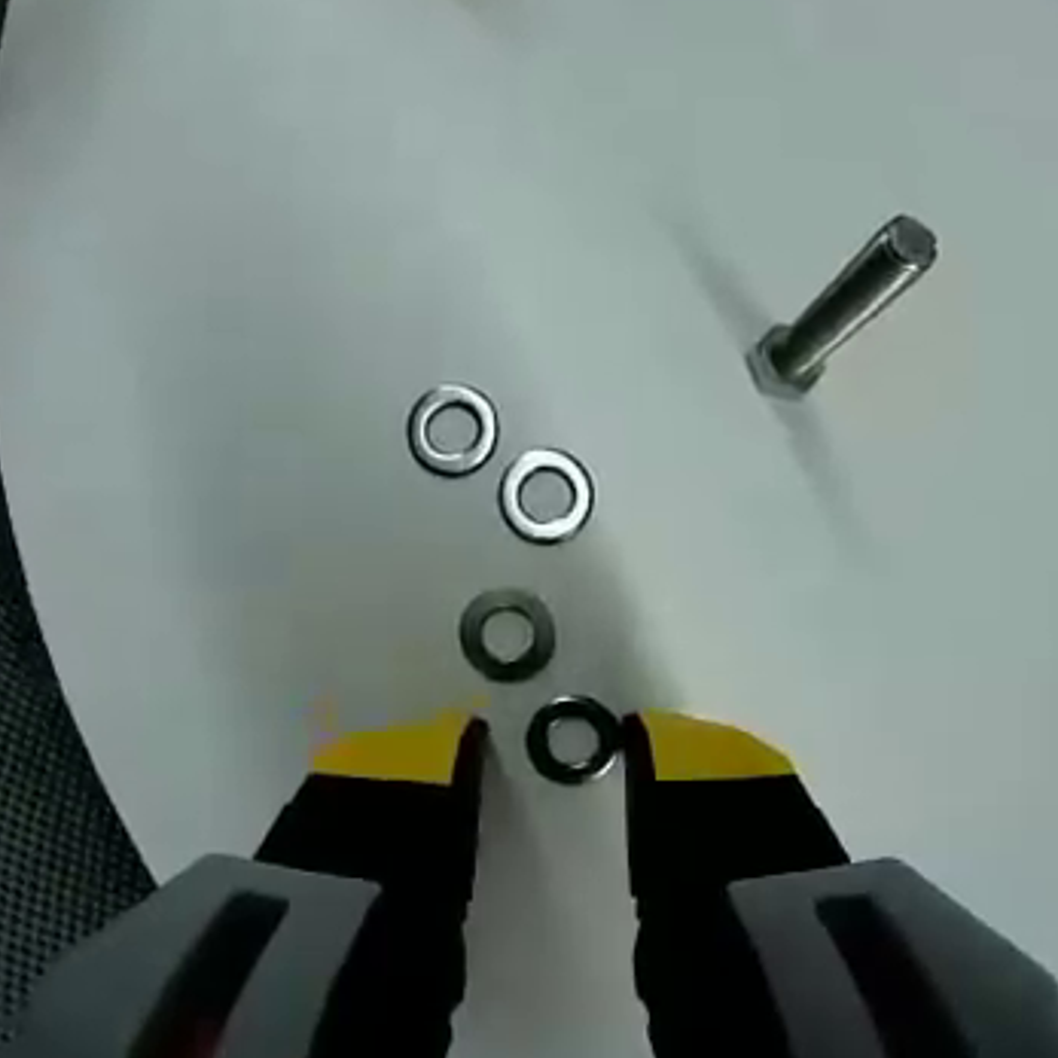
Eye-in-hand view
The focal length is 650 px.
Say the depth of the washer located at (x=541, y=461). Answer in inches. Reply in plain English. The washer located at (x=541, y=461) appears at a camera distance of 5.3 inches.
Width of the washer located at (x=541, y=461) please. Answer in inches. Reply in plain English. The width across the washer located at (x=541, y=461) works out to 0.7 inches.
